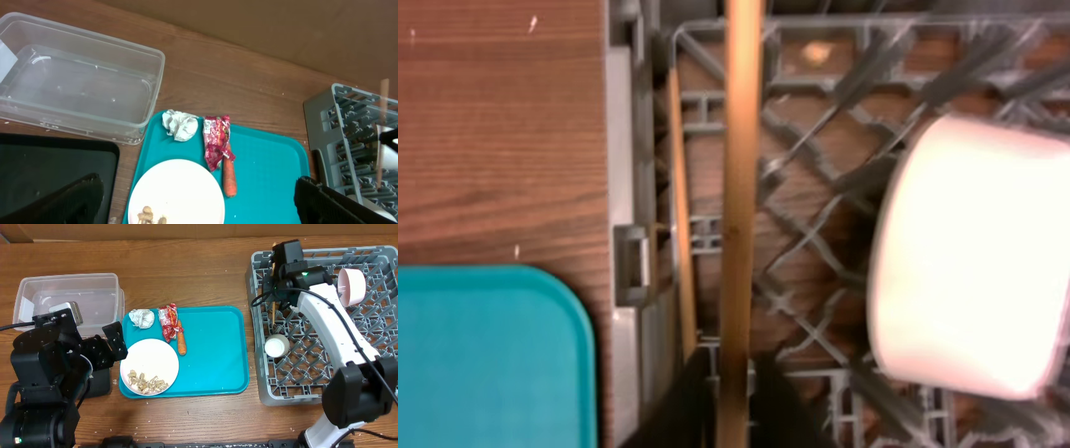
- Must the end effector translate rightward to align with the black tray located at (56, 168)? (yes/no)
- No.
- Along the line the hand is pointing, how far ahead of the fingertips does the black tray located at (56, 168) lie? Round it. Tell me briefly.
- Approx. 0.23m.
